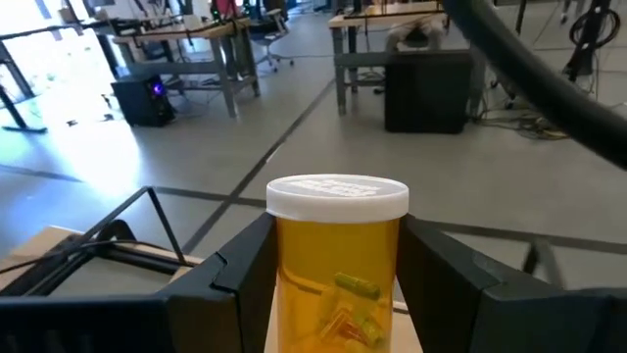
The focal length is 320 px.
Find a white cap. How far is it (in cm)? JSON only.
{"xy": [318, 197], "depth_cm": 8.6}
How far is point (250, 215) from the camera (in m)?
1.884
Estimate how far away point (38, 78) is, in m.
3.487
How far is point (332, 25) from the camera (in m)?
2.424
